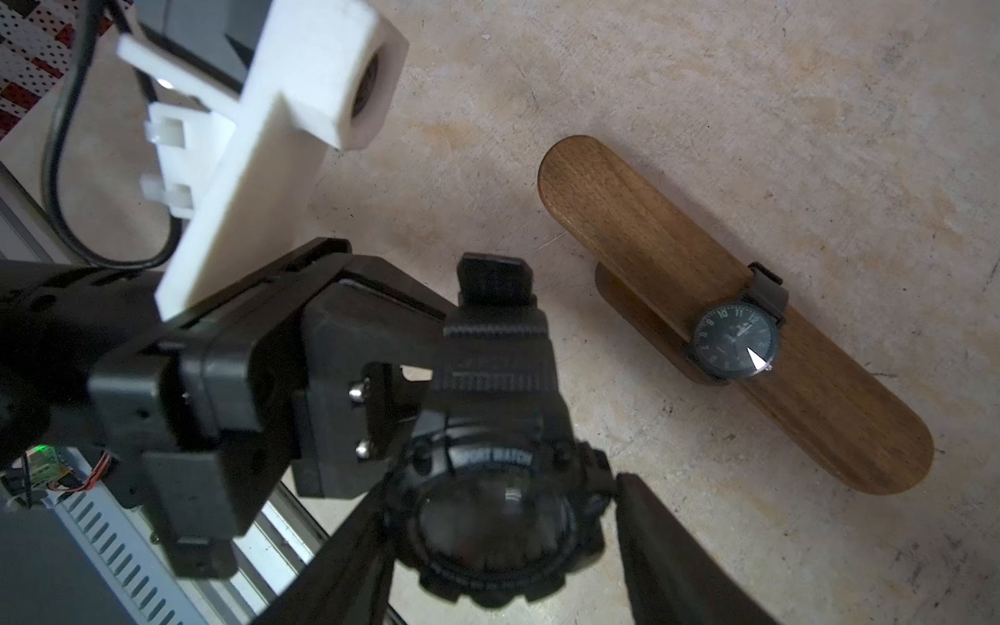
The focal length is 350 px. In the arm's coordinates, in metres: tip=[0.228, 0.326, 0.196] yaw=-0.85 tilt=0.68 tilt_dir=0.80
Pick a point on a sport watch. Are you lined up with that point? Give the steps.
Sport watch: pixel (486, 519)
Going straight down, the gripper lands at: (505, 507)
Error right in the picture ≈ -0.002 m
Error up in the picture ≈ 0.003 m
Picture right, in the arm's axes = (cos(yaw), sin(yaw)) = (cos(-0.85), sin(-0.85)) = (0.660, -0.751)
Picture up, in the arm's axes = (-sin(yaw), cos(yaw)) = (0.751, 0.660)
Move = error right · picture right + error up · picture up = -0.002 · (0.660, -0.751) + 0.003 · (0.751, 0.660) = (0.001, 0.003) m
New position = tip + move = (0.228, 0.326) + (0.001, 0.003) = (0.229, 0.329) m
Length of the move = √(0.001² + 0.003²) = 0.003 m
Lined up (within 0.02 m)? 0.003 < 0.02, so yes
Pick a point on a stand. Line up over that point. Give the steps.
Stand: pixel (650, 233)
Going straight down, the gripper lands at: (505, 507)
Error right in the picture ≈ 0.078 m
Error up in the picture ≈ 0.113 m
Picture right, in the arm's axes = (cos(yaw), sin(yaw)) = (cos(-0.85), sin(-0.85)) = (0.660, -0.751)
Picture up, in the arm's axes = (-sin(yaw), cos(yaw)) = (0.751, 0.660)
Move = error right · picture right + error up · picture up = 0.078 · (0.660, -0.751) + 0.113 · (0.751, 0.660) = (0.136, 0.016) m
New position = tip + move = (0.228, 0.326) + (0.136, 0.016) = (0.364, 0.342) m
Length of the move = √(0.136² + 0.016²) = 0.137 m
Lined up before the move (within 0.02 m)? 0.137 ≥ 0.02, so no
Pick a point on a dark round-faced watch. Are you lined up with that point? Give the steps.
Dark round-faced watch: pixel (732, 337)
Going straight down, the gripper lands at: (505, 507)
Error right in the picture ≈ 0.117 m
Error up in the picture ≈ 0.056 m
Picture right, in the arm's axes = (cos(yaw), sin(yaw)) = (cos(-0.85), sin(-0.85)) = (0.660, -0.751)
Picture up, in the arm's axes = (-sin(yaw), cos(yaw)) = (0.751, 0.660)
Move = error right · picture right + error up · picture up = 0.117 · (0.660, -0.751) + 0.056 · (0.751, 0.660) = (0.119, -0.051) m
New position = tip + move = (0.228, 0.326) + (0.119, -0.051) = (0.347, 0.275) m
Length of the move = √(0.119² + (-0.051)²) = 0.129 m
Lined up (within 0.02 m)? 0.129 ≥ 0.02, so no
